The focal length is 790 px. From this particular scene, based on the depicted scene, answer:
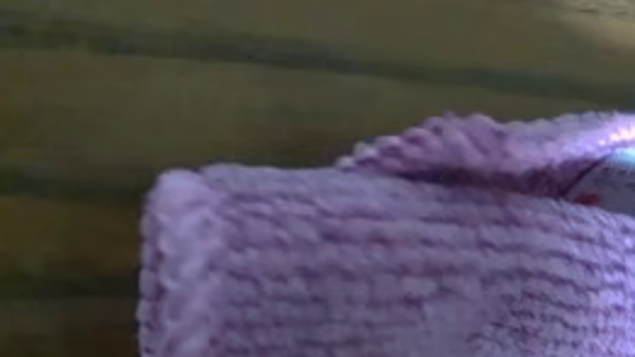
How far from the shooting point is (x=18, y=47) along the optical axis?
76 millimetres

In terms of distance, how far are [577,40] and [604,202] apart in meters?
0.022

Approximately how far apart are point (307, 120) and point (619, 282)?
42 mm

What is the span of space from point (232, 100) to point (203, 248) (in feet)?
0.068

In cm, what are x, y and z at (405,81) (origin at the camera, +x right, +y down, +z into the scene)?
(1.1, -1.1, 9.6)

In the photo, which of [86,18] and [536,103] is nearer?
[86,18]

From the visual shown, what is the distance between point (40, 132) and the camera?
7.7 centimetres

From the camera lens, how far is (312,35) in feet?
0.295

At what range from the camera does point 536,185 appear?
3.88 inches

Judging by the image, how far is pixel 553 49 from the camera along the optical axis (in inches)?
4.16

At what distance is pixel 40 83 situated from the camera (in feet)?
0.254

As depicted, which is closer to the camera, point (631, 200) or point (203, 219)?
point (203, 219)

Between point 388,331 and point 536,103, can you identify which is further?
point 536,103

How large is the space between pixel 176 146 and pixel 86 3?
0.052 feet

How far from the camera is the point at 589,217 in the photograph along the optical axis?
0.299 feet

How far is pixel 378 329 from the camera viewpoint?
0.266 ft

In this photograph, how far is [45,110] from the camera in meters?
0.078

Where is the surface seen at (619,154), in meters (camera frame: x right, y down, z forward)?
(0.040, -0.003, 0.104)

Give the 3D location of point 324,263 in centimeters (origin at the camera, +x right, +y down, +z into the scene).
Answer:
(0.1, 0.8, 7.7)

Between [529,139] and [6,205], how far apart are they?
6.0cm
